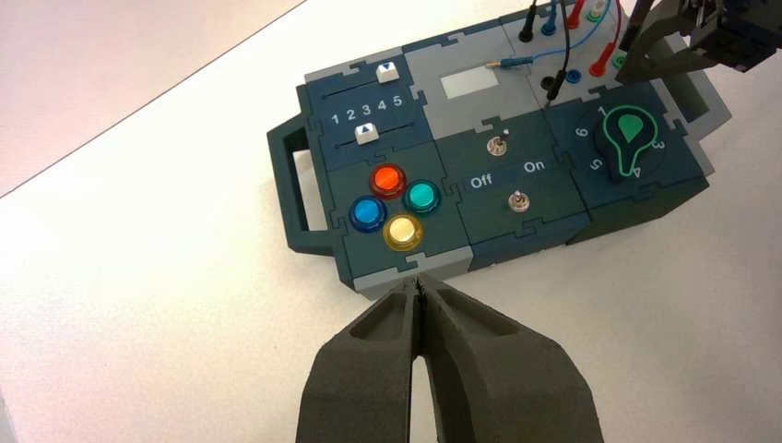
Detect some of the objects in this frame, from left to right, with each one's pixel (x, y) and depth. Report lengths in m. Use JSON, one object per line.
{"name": "dark green control box", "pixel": [443, 156], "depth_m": 0.347}
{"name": "red probe cable", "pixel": [572, 21], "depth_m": 0.372}

